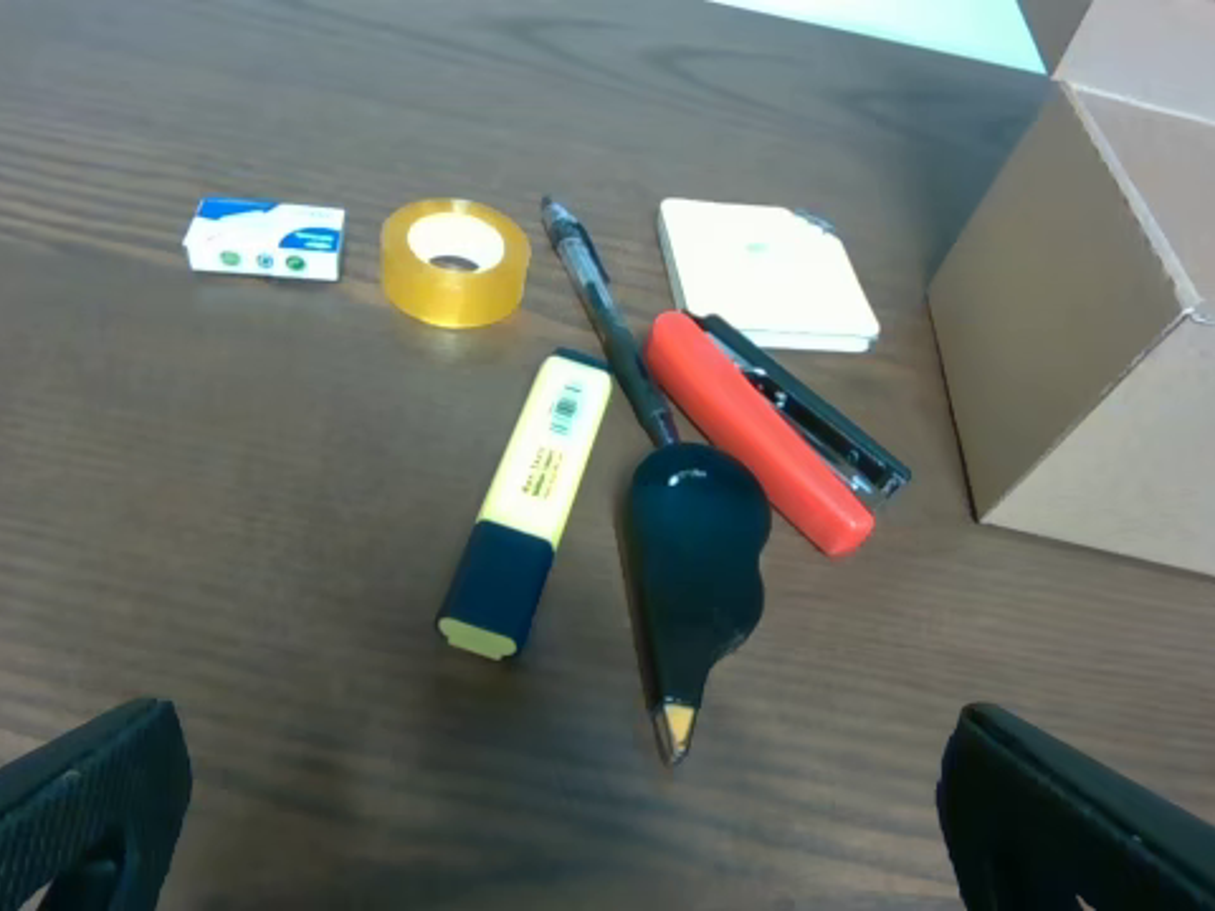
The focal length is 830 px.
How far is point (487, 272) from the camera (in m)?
0.293
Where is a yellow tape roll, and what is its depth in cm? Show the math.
Position in the image: (454, 244)
Edges: (383, 264), (527, 264)
Span in the image = 527 - 383 = 144 px
True span: about 5.3 cm
Distance from the camera = focal length * true span / span in the image = 830 * 5.3 / 144 = 30.5 cm
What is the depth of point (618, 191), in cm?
37.8
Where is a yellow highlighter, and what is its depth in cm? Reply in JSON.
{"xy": [487, 616], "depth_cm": 21.6}
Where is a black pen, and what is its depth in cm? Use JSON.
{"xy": [578, 251], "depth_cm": 32.9}
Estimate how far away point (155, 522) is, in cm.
23.3
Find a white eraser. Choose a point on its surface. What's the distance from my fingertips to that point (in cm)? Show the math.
Where the fingertips would meet: pixel (549, 747), depth: about 9.5 cm
White eraser: pixel (251, 236), depth: about 29.3 cm
Ahead = object depth - fingertip depth = 29.3 - 9.5 = 19.8 cm
Right of the fingertips: about -10.9 cm
Down from the fingertips: about -11.3 cm
Total distance = sqrt(ahead^2 + right^2 + down^2) = sqrt(19.8^2 + (-10.9)^2 + (-11.3)^2) = 25.3 cm
